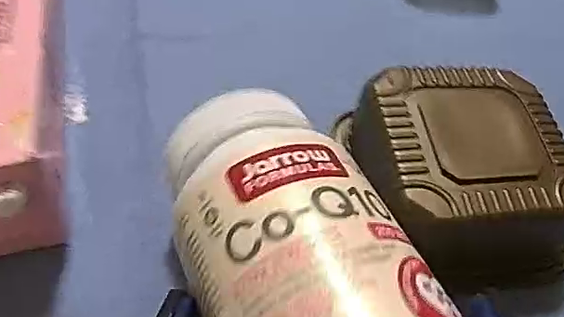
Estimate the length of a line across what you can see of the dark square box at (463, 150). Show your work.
Real size: about 7.8 cm
Edge pixels: (403, 66), (555, 278)
Apparent size = sqrt((555 - 403)^2 + (278 - 66)^2) = 261 px
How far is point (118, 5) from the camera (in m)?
0.211
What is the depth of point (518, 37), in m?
0.233
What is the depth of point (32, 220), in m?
0.131
